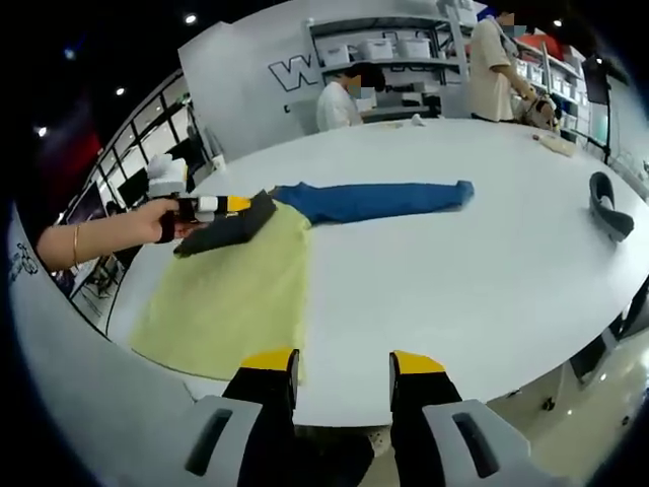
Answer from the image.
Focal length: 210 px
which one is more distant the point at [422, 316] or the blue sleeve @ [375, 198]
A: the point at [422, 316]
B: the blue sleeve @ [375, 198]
B
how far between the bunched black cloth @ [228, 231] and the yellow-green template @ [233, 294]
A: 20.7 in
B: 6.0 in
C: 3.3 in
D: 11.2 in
B
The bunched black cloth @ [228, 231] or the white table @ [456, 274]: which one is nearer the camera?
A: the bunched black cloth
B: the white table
B
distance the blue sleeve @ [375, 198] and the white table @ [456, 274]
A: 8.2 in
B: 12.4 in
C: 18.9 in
A
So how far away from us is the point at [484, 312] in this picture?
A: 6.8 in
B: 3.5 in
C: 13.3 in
A
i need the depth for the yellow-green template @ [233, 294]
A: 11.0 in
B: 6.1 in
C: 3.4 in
A
